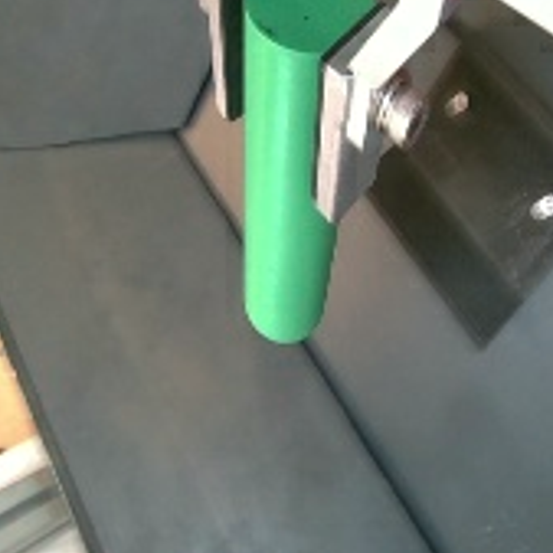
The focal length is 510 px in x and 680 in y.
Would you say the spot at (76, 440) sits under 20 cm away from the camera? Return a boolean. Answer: False
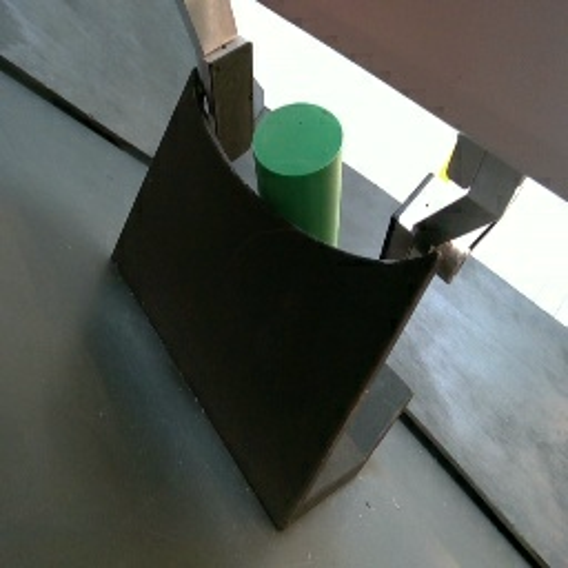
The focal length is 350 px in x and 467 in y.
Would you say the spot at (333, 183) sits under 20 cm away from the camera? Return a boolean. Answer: True
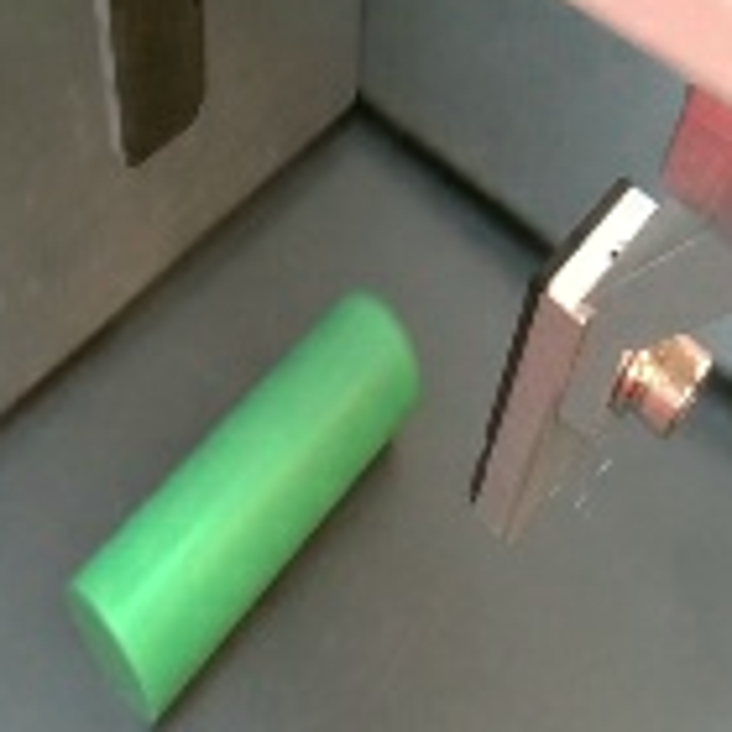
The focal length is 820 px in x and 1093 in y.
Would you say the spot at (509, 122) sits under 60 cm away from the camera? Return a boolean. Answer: True
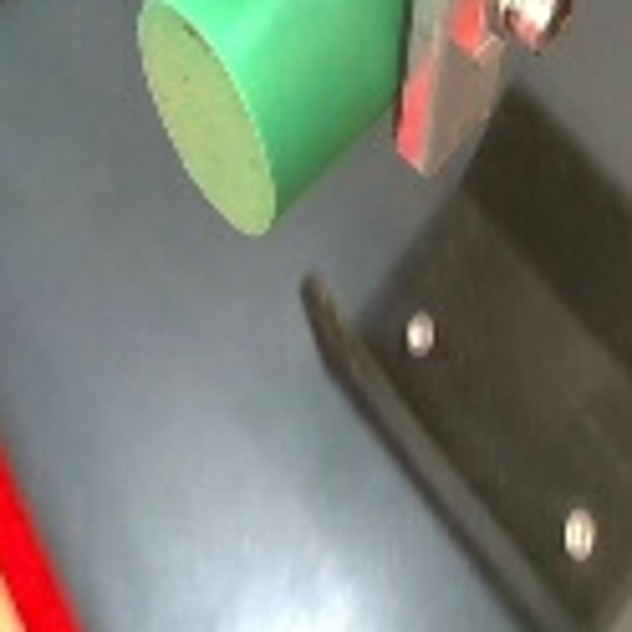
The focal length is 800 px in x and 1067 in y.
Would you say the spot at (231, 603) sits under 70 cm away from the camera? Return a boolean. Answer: True
